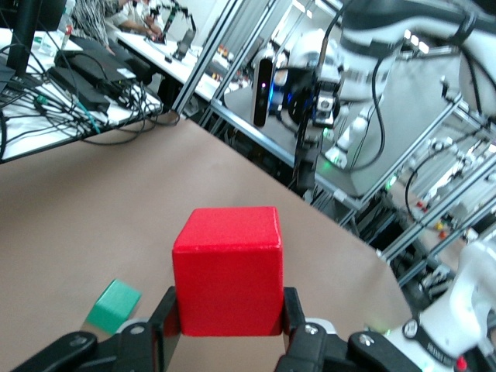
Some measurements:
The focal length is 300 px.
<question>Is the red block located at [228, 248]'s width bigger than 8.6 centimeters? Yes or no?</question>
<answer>No.</answer>
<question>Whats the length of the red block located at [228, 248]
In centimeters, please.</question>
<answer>6.7 centimeters.</answer>
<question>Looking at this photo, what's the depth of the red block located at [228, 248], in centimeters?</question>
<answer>13.0 centimeters.</answer>
